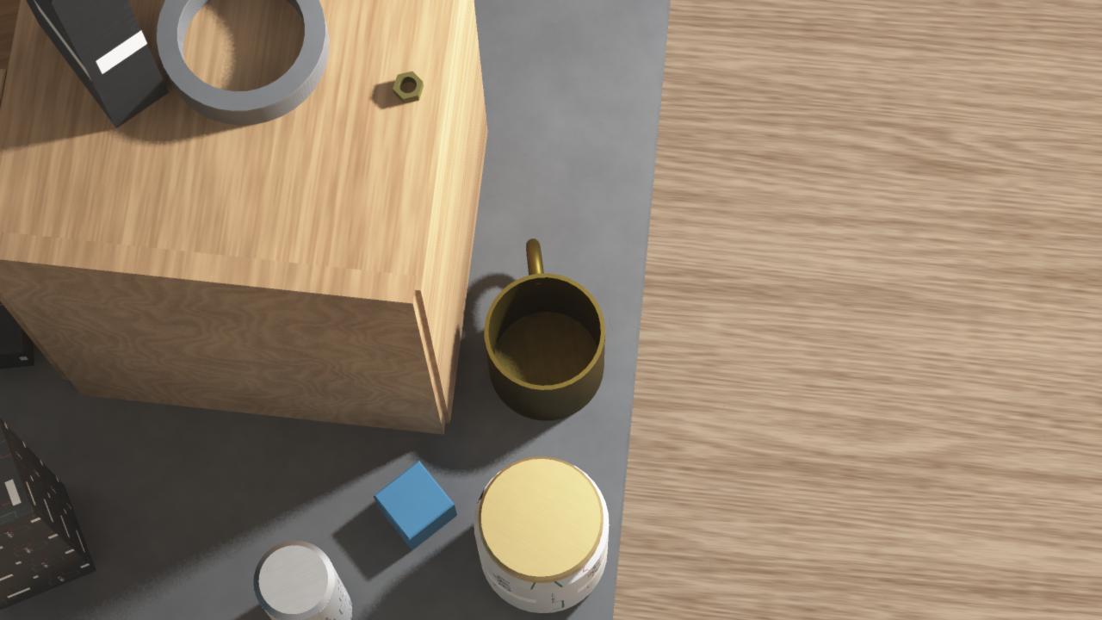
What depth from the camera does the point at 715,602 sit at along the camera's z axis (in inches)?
98.38

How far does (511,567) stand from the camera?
161.5 centimetres

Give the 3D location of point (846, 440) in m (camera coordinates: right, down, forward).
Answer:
(0.304, 0.134, 2.544)

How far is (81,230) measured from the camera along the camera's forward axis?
1459mm

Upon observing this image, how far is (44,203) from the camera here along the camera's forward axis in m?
1.464

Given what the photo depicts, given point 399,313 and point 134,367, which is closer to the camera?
point 399,313

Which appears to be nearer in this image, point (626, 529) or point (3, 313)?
point (3, 313)

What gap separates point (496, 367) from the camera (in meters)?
1.686

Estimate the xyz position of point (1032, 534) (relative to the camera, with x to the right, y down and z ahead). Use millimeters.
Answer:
(490, 228, 2514)

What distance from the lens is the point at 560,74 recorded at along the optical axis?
184.0 centimetres

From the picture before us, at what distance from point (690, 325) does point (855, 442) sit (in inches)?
8.26

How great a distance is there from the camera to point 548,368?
177.3 cm

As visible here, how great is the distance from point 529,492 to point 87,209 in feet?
1.171

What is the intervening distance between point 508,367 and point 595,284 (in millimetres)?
89

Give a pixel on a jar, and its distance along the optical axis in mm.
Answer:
(541, 534), 1621 mm

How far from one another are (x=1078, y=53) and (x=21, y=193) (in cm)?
149.7

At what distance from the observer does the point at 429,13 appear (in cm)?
149.5

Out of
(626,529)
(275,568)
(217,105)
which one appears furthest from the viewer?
(626,529)
